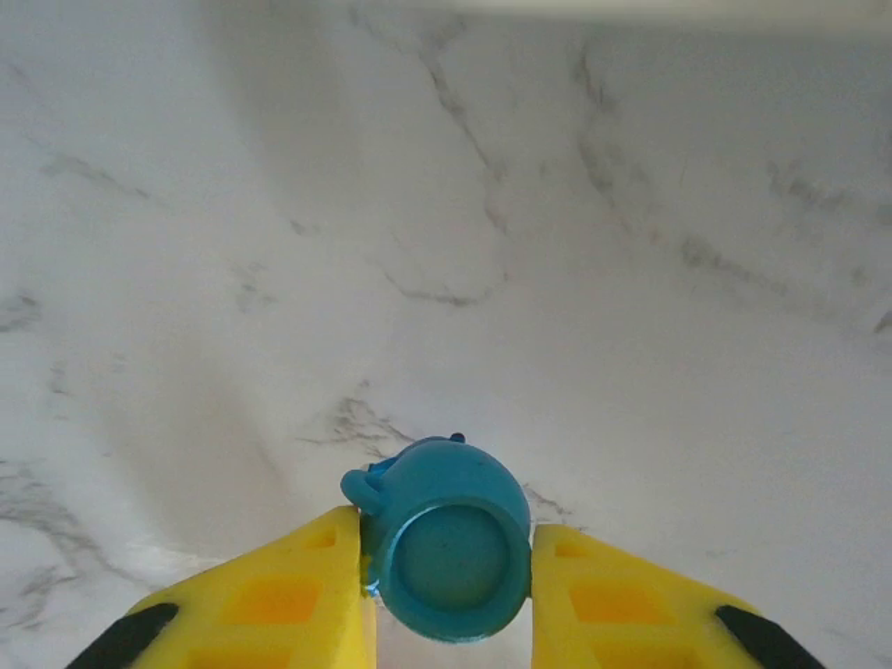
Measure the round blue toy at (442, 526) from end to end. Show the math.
True size ≈ 3.3 cm
Opposite edges: (418, 440), (475, 640)
Size in pixels = √((475 - 418)² + (640 - 440)²) = 208 px
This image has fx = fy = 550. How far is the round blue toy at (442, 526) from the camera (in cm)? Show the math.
Distance = focal length · true size / size in pixels = 550 · 3.3 / 208 = 8.7 cm
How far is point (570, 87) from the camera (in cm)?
13.3
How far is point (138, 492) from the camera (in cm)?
13.9
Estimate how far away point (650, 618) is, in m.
0.068
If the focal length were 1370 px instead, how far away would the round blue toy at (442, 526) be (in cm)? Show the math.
Distance = focal length · true size / size in pixels = 1370 · 3.3 / 208 = 21.7 cm
